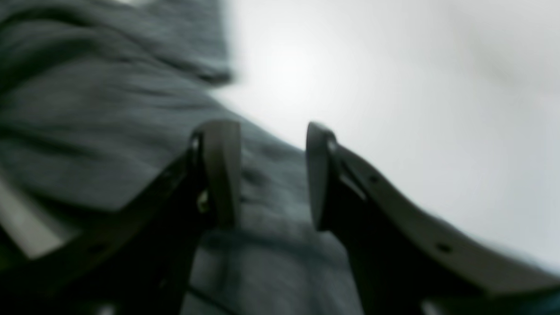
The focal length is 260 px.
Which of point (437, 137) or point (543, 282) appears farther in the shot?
point (437, 137)

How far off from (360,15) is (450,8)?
0.263 feet

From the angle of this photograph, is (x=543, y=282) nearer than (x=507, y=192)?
Yes

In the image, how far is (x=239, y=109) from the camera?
7.36 inches

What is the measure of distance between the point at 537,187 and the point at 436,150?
0.231 feet

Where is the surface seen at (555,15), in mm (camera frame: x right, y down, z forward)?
(242, -124, 230)

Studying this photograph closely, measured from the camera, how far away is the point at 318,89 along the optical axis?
197mm

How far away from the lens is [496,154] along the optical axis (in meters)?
0.185

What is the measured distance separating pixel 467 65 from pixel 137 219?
0.249 meters

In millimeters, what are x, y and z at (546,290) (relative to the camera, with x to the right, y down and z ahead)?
(44, 22, 43)

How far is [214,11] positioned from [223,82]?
6.9 centimetres

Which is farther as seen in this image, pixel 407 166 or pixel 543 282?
pixel 407 166

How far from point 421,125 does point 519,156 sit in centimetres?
7.0

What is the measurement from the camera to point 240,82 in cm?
19.5

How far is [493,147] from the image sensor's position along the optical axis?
18.6 cm

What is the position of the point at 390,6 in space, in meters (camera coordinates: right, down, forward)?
(0.095, -0.131, 0.227)

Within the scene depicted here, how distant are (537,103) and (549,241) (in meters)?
0.102

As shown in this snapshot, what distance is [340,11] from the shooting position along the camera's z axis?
224mm

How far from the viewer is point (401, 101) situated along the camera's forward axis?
0.640 feet

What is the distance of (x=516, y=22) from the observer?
22.5 centimetres

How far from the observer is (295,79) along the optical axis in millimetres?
199
